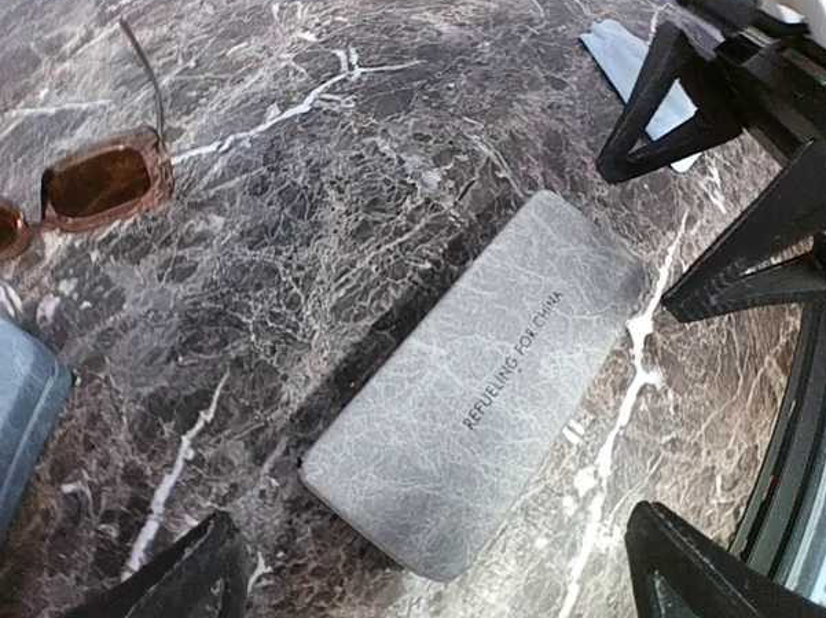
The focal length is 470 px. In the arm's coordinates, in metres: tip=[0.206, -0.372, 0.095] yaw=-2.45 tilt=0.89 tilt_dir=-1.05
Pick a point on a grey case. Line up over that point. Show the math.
Grey case: at (426, 463)
Spot straight below the gripper: (406, 528)
Offset right in the image ≈ 0.007 m
Offset up in the image ≈ 0.021 m
Image right, in the arm's axes = (cos(yaw), sin(yaw)) = (cos(-2.45), sin(-2.45)) = (-0.770, -0.638)
Image up, in the arm's axes = (-sin(yaw), cos(yaw)) = (0.638, -0.770)
Move = offset right × image right + offset up × image up = 0.007 × (-0.770, -0.638) + 0.021 × (0.638, -0.770) = (0.008, -0.021) m
Target = tip + move = (0.206, -0.372) + (0.008, -0.021) = (0.214, -0.393) m
Distance to move = √(0.008² + (-0.021)²) = 0.022 m
Already lined up (within 0.02 m)? 0.022 ≥ 0.02, so no
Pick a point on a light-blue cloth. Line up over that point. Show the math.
Light-blue cloth: at (619, 51)
Spot straight below the gripper: (406, 528)
Offset right in the image ≈ 0.172 m
Offset up in the image ≈ 0.321 m
Image right, in the arm's axes = (cos(yaw), sin(yaw)) = (cos(-2.45), sin(-2.45)) = (-0.770, -0.638)
Image up, in the arm's axes = (-sin(yaw), cos(yaw)) = (0.638, -0.770)
Move = offset right × image right + offset up × image up = 0.172 × (-0.770, -0.638) + 0.321 × (0.638, -0.770) = (0.072, -0.357) m
Target = tip + move = (0.206, -0.372) + (0.072, -0.357) = (0.278, -0.729) m
Distance to move = √(0.072² + (-0.357)²) = 0.364 m
Already lined up (within 0.02 m)? 0.364 ≥ 0.02, so no
